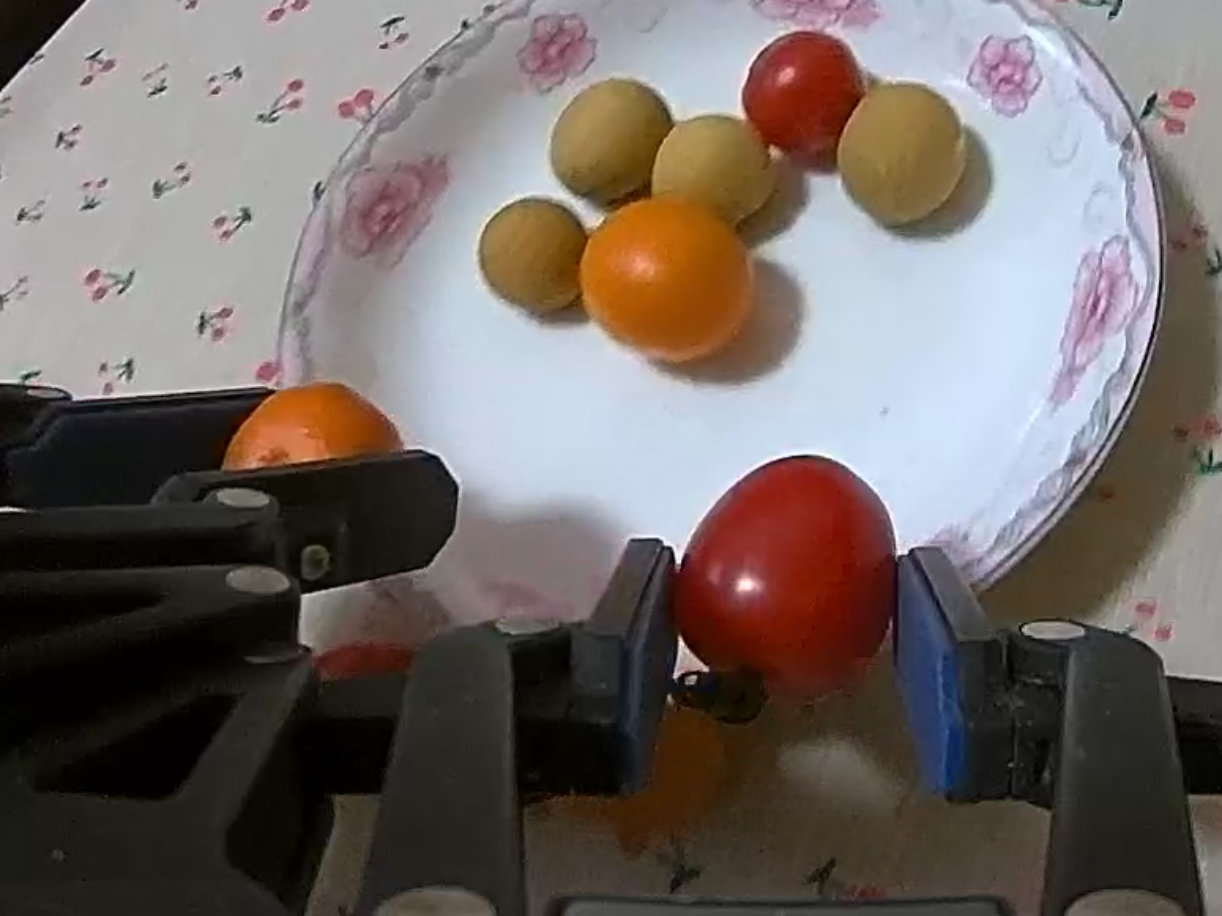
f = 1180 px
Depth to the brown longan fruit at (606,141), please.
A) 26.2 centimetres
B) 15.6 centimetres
A
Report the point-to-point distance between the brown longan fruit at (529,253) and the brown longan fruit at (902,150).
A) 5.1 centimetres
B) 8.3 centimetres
B
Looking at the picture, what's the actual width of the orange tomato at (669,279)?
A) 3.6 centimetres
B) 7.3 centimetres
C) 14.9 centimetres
A
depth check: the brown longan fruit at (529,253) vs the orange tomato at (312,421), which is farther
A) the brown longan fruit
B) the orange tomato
A
